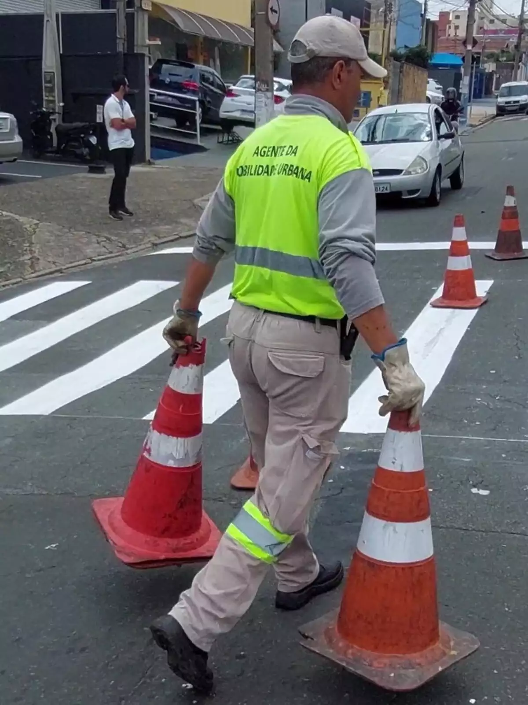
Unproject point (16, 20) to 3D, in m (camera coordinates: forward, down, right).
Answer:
(21.56, -7.59, -5.66)

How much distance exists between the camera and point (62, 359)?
7.84m

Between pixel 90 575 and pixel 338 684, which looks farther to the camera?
pixel 90 575

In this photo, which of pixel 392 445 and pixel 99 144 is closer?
pixel 392 445

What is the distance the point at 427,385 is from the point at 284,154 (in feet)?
12.9

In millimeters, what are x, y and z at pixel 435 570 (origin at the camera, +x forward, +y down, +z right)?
(3539, 821, 646)

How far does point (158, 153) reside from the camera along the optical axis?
2289 cm

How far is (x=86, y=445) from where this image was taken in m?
5.68

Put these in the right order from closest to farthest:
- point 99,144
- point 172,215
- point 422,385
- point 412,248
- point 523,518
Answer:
point 422,385
point 523,518
point 412,248
point 172,215
point 99,144

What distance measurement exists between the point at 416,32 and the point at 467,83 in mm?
29622

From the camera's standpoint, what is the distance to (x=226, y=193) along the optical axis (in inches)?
133

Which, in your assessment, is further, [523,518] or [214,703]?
[523,518]

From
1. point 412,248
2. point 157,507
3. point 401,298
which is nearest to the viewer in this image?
point 157,507

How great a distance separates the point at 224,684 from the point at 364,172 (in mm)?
1788

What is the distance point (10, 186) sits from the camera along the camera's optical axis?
15.7 metres

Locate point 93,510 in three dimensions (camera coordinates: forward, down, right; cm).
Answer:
(409, 68, -74)

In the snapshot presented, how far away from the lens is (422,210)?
15.1m

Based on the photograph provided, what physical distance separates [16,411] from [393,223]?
860 centimetres

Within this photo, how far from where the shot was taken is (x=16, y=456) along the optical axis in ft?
18.2

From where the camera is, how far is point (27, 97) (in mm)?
21375

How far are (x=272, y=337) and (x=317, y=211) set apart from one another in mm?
442

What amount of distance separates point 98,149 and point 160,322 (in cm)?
1047

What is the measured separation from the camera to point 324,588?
3783 millimetres
